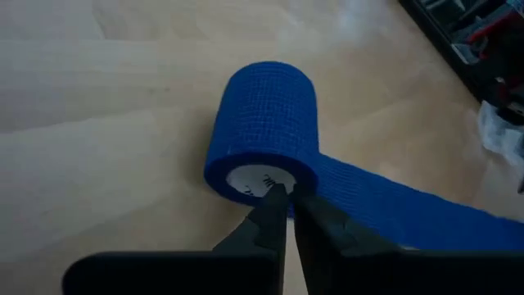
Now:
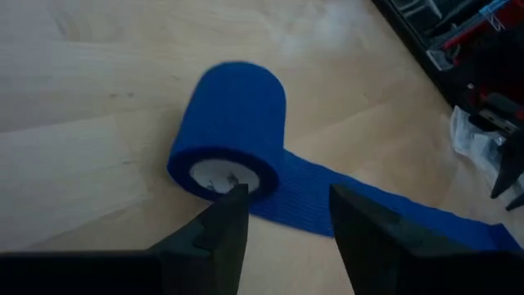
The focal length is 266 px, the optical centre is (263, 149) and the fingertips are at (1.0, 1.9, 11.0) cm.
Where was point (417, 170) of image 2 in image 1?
[445, 167]
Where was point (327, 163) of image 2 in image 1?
[356, 161]
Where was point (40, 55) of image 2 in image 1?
[82, 52]
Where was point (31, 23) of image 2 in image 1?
[74, 22]
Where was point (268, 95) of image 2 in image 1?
[300, 96]
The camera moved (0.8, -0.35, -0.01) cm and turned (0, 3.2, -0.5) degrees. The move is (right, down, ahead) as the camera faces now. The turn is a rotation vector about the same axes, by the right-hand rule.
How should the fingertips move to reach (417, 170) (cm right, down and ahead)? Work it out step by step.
In image 1: (445, 167)
Lens distortion: small
With the camera's turn undone = (445, 167) rotated by (0, -3.2, 0.5) degrees = (424, 168)
Shift in x = 424 - 417 = 7 px, too small to triangulate
Estimated depth ~ 31.3 cm
Right of the camera ~ 18.3 cm
Down from the camera ~ 2.5 cm
From the fingertips = (right, down, depth) - fingertips = (18.3, 2.5, 31.3) - (1.0, 1.9, 11.0) = (17.3, 0.6, 20.3) cm
Would the fingertips close on that exact spot? no
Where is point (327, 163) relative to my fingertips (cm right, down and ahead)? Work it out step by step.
In image 1: (356, 161)
Lens distortion: small, but there's too little parallax to triangulate reliably
Estimated depth ~ 21.2 cm
Right of the camera = (x - centre x) * depth / focal length = (327 - 263) * 21.2 / 266 = 5.1 cm
Down from the camera = (y - centre y) * depth / focal length = (163 - 149) * 21.2 / 266 = 1.1 cm
From the fingertips = (right, down, depth) - fingertips = (5.1, 1.1, 21.2) - (1.0, 1.9, 11.0) = (4.1, -0.8, 10.2) cm
Would the fingertips close on that exact spot? no
